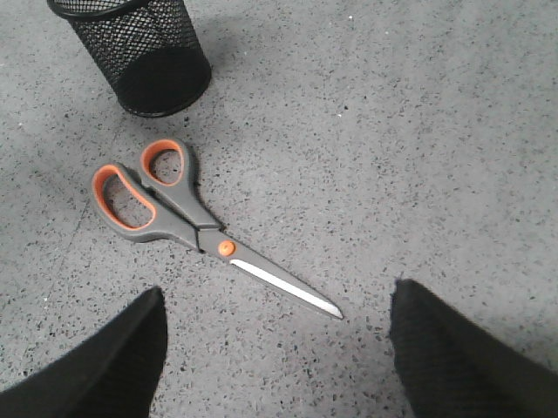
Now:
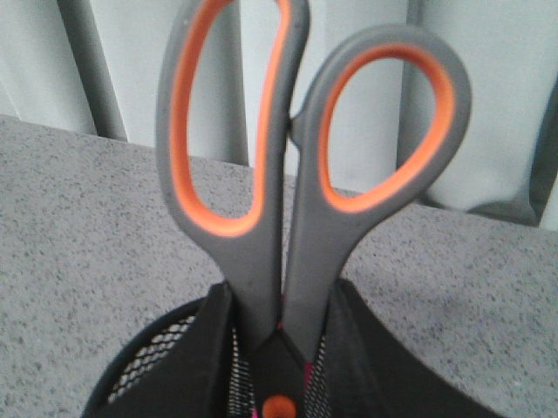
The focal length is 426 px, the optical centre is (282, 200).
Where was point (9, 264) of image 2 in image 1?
[15, 33]
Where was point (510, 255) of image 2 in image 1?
out of view
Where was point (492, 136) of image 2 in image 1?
out of view
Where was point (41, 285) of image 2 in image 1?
[37, 36]
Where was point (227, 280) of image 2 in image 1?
on the gripper
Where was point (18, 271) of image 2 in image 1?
[21, 34]
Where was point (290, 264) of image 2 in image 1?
moved
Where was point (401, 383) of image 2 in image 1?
on the gripper
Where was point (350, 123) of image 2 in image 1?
out of view
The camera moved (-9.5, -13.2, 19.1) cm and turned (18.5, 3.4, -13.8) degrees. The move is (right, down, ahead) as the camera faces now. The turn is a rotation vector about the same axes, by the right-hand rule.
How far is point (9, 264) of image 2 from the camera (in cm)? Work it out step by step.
Match in image 1: (15, 33)
Lens distortion: small
Corrected for the turn = (15, 33) rotated by (-18.5, -3.4, 13.8) degrees = (35, 117)
Parallax in y = 117 − 264 = -147 px
Pixels from centre = 117 − 200 = -83 px
Depth = (focal length × move down − pixels from centre × move ahead) ÷ parallax = (426 × (-13.2) − (-83) × 19.1) ÷ (-147) = (-5623.2 − (-1585.3)) ÷ (-147) = -4037.9 ÷ (-147) = 27.5 cm
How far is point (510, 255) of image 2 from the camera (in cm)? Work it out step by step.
Match in image 1: out of view, so can't triangulate
Estimated depth ≈ 31.1 cm
